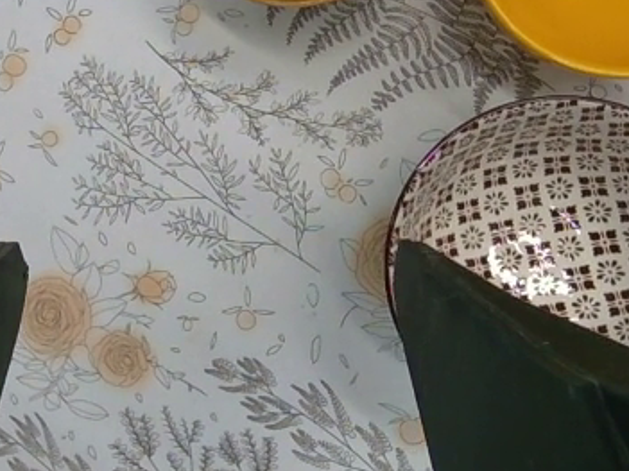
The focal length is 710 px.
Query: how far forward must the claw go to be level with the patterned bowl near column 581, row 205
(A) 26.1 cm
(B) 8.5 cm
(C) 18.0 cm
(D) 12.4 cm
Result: (B) 8.5 cm
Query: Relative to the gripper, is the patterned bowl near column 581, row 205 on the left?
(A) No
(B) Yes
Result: (A) No
